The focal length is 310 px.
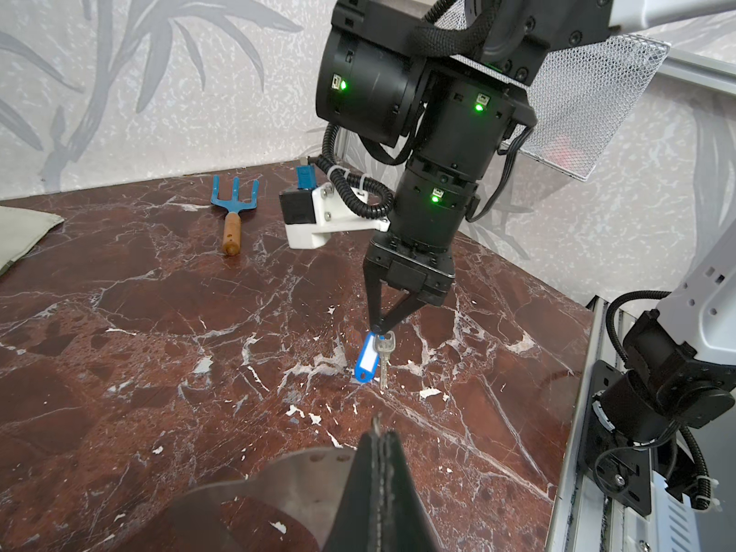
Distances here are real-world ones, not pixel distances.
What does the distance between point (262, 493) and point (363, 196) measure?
0.238 meters

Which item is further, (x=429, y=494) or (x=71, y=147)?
(x=71, y=147)

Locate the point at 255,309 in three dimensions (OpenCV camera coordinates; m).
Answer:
(-0.138, 0.039, 0.391)

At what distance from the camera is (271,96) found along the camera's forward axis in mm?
687

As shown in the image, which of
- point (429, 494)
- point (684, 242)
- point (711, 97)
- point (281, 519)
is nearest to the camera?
point (281, 519)

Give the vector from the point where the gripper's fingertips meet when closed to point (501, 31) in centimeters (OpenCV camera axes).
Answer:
(6.4, -16.6, 5.7)

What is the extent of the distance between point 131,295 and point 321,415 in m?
0.254

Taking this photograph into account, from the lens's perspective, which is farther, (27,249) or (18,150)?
(18,150)

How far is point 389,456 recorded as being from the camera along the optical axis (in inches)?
3.19

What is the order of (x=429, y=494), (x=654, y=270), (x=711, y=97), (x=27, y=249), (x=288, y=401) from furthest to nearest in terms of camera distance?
(x=654, y=270) → (x=711, y=97) → (x=27, y=249) → (x=288, y=401) → (x=429, y=494)

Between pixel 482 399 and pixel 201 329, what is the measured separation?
33.3 centimetres

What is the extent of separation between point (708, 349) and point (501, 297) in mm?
285

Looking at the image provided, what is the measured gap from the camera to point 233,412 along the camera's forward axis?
29.3 centimetres

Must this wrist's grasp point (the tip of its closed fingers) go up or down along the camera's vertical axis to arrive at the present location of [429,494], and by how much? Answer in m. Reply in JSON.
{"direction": "down", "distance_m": 0.134}

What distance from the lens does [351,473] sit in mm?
77

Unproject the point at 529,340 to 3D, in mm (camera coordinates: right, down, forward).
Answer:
(252, 94, 473)

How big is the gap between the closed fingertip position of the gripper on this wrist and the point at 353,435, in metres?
0.228

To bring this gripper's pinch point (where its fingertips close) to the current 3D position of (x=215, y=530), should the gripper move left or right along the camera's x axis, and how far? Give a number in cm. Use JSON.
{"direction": "left", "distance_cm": 11.4}

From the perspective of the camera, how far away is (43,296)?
0.336 metres

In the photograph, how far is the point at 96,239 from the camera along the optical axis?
41.3 centimetres

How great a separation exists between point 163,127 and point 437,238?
57.3cm

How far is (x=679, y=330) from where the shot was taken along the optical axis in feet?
0.932

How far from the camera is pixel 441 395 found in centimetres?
35.9

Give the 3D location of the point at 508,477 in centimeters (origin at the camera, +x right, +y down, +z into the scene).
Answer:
(14.2, 18.9, 30.6)

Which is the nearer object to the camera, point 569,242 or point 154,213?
point 154,213

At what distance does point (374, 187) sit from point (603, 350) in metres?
0.491

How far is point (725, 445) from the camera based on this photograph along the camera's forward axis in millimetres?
402
